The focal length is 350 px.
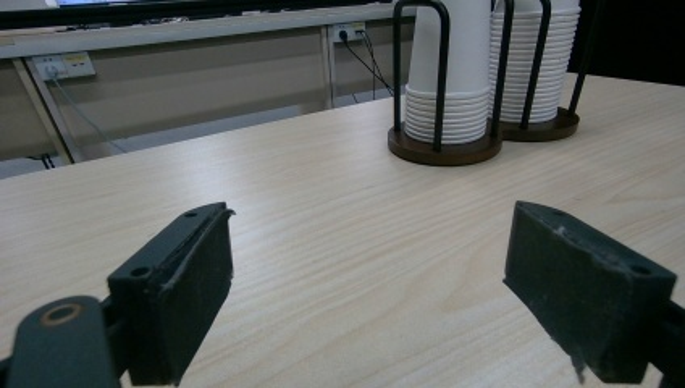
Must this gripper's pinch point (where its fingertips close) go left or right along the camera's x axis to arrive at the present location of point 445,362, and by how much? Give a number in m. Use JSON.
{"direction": "right", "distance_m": 0.031}

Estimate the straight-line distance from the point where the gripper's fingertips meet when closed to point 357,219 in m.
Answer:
0.121

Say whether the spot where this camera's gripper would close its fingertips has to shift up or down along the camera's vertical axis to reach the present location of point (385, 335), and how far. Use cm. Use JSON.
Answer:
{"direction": "down", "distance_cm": 5.4}

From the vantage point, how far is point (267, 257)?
0.203 meters

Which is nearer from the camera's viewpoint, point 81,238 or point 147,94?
point 81,238

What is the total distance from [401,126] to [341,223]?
0.542 ft

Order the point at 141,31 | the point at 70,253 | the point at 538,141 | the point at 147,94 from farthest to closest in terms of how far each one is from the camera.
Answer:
1. the point at 147,94
2. the point at 141,31
3. the point at 538,141
4. the point at 70,253

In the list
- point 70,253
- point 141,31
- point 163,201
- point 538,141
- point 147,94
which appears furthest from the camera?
point 147,94

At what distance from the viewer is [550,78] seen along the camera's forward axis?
1.065 ft

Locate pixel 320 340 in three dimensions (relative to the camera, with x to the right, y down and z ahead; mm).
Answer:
(-10, 63, 152)

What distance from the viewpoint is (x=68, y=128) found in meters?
1.418

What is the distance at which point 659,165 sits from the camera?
0.922 ft

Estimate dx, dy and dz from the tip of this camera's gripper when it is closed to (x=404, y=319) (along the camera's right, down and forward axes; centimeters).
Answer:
(1.9, 5.0, 4.7)

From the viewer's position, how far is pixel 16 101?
128.8 cm

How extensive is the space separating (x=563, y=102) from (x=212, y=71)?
4.732 ft

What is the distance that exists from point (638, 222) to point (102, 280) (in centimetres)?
31.8

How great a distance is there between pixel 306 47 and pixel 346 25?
22.4 cm

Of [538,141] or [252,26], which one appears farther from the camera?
[252,26]

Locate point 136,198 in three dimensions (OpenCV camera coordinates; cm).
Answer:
(-16.2, 0.3, 27.4)

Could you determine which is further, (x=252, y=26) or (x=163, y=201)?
(x=252, y=26)

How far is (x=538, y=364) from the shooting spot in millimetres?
137

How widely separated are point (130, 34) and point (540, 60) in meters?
1.494

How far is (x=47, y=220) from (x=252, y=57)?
1.457 metres

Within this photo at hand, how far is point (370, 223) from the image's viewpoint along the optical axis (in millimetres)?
228

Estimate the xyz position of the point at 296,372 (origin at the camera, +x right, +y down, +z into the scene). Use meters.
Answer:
(-0.018, 0.071, 0.139)

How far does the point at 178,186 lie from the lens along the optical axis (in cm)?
29.0

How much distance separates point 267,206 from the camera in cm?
25.5
